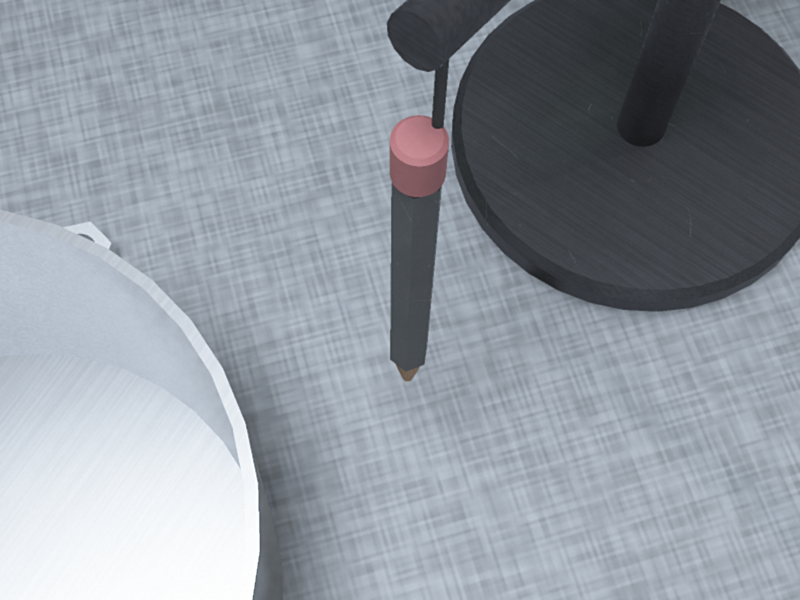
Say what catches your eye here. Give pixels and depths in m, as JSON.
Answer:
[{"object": "pencil", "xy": [414, 235], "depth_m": 0.225}]

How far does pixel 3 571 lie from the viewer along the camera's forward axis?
33.6 centimetres

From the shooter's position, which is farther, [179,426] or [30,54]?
[30,54]

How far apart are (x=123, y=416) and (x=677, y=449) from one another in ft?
0.58

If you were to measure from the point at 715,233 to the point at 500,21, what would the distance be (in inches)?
4.64

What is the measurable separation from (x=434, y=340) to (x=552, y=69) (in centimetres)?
10.8

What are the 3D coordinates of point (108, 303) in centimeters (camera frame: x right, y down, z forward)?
(-8.0, 0.1, 30.7)

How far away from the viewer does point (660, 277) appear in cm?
36.6

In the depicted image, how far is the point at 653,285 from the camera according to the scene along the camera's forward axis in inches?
14.37

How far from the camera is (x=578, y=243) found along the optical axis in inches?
14.59

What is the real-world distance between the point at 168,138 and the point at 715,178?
191mm

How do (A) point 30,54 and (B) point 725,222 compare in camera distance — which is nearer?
(B) point 725,222

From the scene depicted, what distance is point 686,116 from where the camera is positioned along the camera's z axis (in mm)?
391

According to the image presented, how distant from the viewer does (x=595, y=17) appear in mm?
407

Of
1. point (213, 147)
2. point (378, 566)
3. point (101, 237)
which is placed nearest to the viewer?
point (378, 566)

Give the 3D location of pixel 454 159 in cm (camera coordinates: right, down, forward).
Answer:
(1.9, -4.9, 39.2)

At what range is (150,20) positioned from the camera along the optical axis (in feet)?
1.38

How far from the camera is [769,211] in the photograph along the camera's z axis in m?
0.38
